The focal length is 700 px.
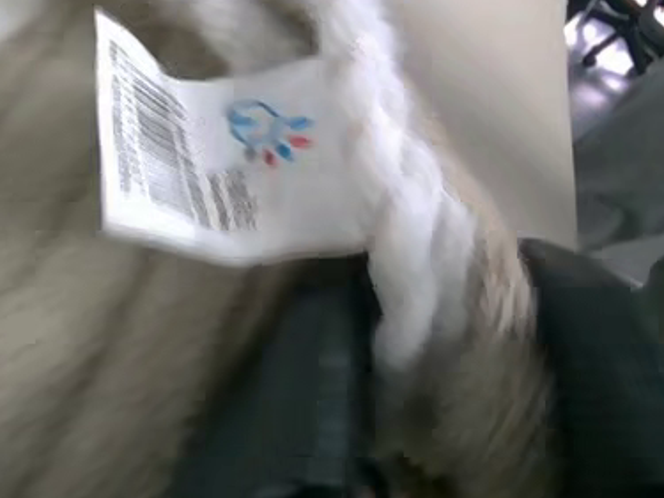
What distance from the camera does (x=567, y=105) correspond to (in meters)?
0.355

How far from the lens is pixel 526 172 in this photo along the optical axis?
290 millimetres

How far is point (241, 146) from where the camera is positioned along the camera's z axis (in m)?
0.100

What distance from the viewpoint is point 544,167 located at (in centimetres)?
30.2

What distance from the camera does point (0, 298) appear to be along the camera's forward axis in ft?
0.285

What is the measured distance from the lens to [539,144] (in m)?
0.311

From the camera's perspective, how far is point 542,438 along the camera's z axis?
72 millimetres

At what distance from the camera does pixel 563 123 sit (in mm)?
340
